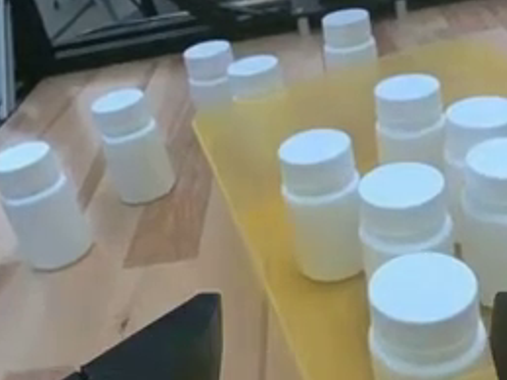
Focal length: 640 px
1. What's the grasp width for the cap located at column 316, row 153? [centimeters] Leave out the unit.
3.5
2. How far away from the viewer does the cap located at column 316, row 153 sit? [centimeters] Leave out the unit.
30.0
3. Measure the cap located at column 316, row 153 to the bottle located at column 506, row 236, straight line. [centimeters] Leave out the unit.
9.4
